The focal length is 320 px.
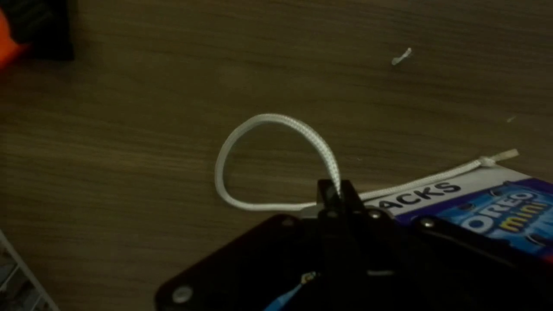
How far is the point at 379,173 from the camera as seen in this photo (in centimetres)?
28.3

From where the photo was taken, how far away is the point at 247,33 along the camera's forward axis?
0.761 feet

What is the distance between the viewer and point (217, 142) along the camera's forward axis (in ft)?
0.84

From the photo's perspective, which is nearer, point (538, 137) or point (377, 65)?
point (377, 65)

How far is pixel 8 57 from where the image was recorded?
19.3 cm

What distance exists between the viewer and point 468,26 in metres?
0.25

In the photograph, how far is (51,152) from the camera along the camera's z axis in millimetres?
242

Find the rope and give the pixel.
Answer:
(319,144)

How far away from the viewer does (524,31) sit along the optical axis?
0.841 feet

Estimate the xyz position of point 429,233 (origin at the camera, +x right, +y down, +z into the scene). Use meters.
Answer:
(0.055, 0.028, 0.114)

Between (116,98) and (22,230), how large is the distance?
0.14m

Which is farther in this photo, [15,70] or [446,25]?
[446,25]

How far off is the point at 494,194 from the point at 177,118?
0.25 metres

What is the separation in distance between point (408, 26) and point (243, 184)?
0.18 meters

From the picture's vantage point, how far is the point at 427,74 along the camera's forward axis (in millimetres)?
258

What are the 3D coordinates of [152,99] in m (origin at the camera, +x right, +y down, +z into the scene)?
(-0.094, -0.043, 0.239)

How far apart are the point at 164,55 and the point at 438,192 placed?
0.807 ft

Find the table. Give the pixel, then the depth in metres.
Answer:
(129, 108), 0.239 metres

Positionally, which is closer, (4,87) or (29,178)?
(4,87)
